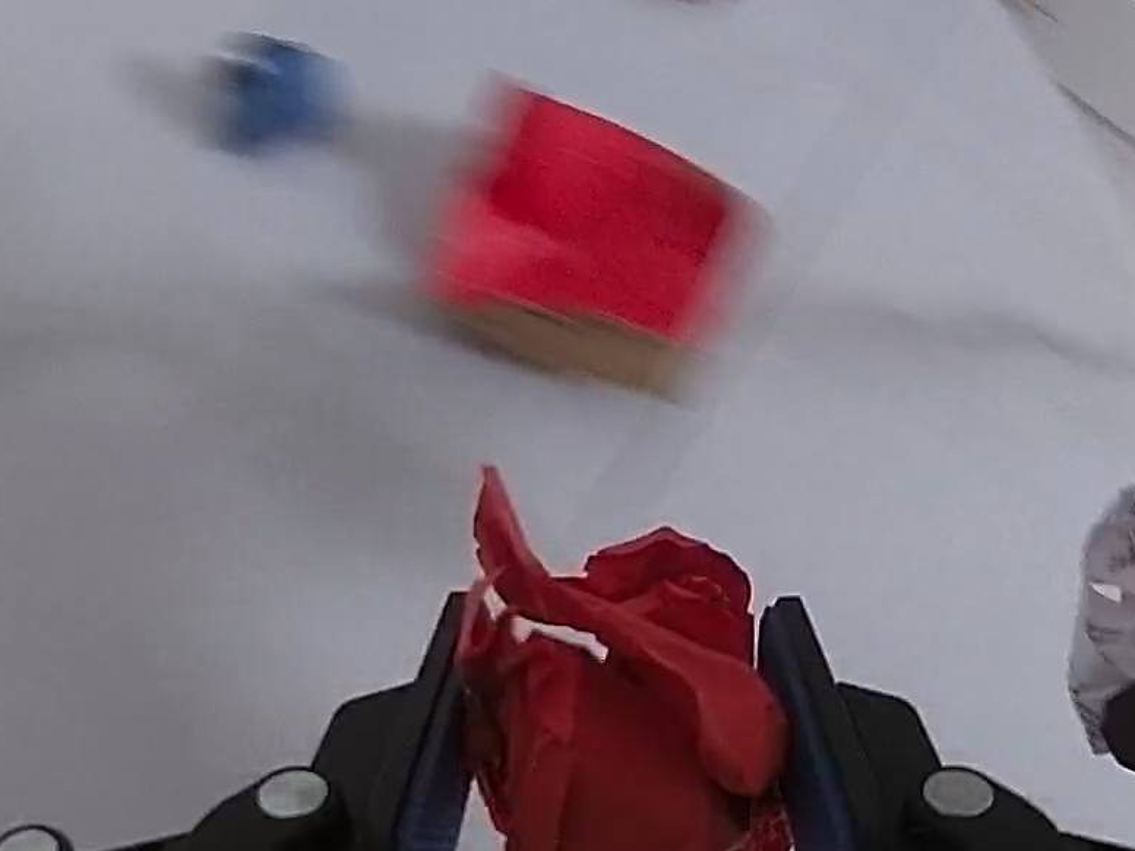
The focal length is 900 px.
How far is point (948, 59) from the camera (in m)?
0.423
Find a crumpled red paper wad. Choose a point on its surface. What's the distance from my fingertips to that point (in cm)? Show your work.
Where the fingertips would meet: at (616, 649), depth ≈ 13.1 cm
Crumpled red paper wad: at (623, 721), depth ≈ 9.5 cm
Ahead = object depth − fingertip depth = 9.5 − 13.1 = -3.6 cm
Right of the fingertips ≈ 0.1 cm
Down from the fingertips ≈ -0.1 cm
Straight-line distance = √(ahead² + right² + down²) = √((-3.6)² + 0.1² + (-0.1)²) = 3.6 cm
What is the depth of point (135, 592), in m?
0.215
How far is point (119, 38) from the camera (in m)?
0.307
